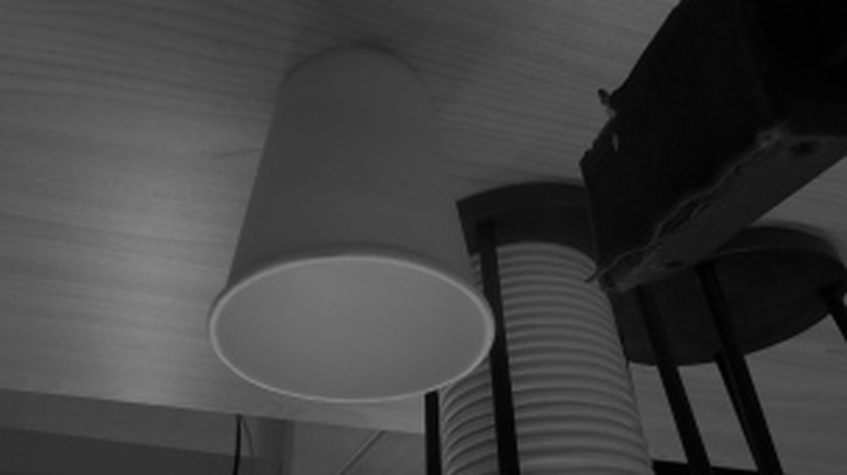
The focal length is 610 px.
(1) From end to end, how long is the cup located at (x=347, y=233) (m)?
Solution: ~0.101 m
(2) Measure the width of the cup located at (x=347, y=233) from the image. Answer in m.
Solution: ~0.061 m
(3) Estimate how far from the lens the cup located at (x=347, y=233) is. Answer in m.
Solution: ~0.135 m
